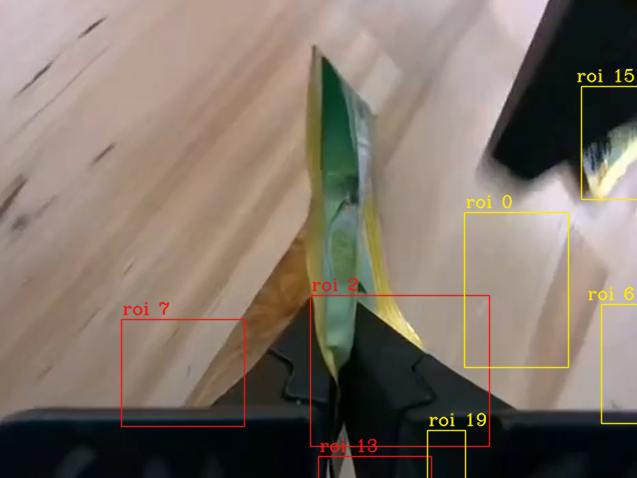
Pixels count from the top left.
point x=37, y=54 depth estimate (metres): 0.074
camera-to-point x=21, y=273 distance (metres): 0.067
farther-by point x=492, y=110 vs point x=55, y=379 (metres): 0.072
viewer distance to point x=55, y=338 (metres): 0.069
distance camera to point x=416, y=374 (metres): 0.068
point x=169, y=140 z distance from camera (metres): 0.083
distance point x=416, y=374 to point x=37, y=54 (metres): 0.083
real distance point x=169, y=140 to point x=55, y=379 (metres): 0.046
